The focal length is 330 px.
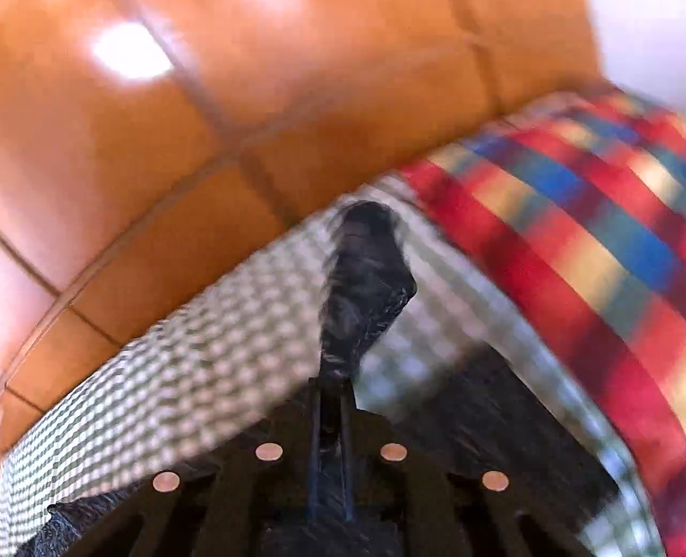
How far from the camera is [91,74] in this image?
249mm

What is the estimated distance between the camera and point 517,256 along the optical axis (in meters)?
0.215

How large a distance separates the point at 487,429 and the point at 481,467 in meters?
0.026

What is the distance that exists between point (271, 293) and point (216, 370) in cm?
10.7

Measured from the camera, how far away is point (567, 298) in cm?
17.3

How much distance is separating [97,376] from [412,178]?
0.562 m

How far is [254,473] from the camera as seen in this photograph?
0.213ft

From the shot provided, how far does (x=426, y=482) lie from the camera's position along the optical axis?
63 millimetres

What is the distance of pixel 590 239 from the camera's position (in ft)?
0.594

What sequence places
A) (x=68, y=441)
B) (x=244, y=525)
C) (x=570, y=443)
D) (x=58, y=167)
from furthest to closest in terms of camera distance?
(x=68, y=441) > (x=58, y=167) > (x=570, y=443) > (x=244, y=525)

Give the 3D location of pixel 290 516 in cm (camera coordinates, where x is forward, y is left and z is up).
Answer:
(6.0, 1.1, -5.4)

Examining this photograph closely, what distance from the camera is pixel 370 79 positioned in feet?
1.236

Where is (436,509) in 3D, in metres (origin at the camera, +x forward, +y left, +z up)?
(0.054, -0.020, -0.047)

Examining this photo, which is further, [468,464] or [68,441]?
[68,441]

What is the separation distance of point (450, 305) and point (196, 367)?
276 millimetres

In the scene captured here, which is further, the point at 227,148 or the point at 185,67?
the point at 227,148

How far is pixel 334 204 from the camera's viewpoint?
0.453 m

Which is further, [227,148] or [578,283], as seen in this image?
[227,148]

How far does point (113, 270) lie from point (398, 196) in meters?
0.411

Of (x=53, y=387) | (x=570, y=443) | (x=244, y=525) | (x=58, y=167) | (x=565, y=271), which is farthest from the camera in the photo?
(x=53, y=387)

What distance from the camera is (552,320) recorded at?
7.08 inches

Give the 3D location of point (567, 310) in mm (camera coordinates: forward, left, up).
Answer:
(171, -141, -16)

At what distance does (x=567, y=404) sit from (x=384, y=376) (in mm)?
139
